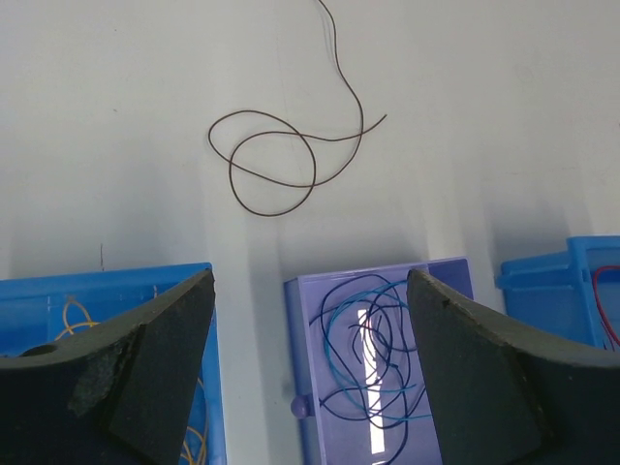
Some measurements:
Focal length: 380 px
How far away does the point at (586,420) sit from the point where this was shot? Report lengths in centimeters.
Maybe 5.5 centimeters.
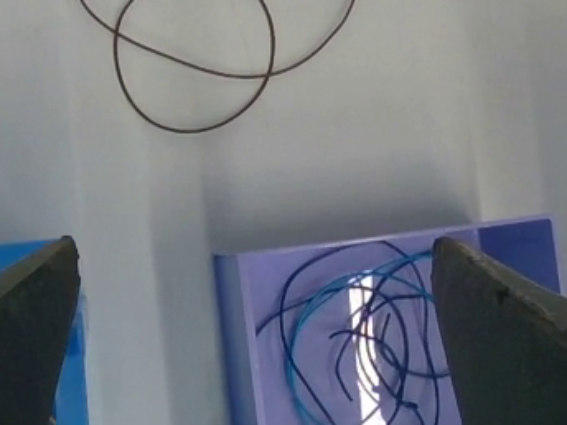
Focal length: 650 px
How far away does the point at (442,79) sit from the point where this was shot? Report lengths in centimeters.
Maybe 40.2 centimeters.
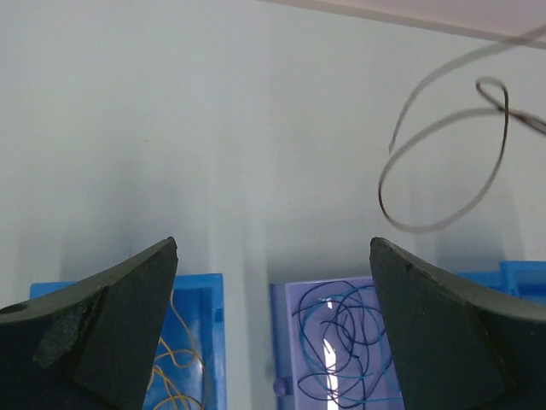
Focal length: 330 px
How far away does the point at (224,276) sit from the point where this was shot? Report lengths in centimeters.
Maybe 40.5 centimeters.
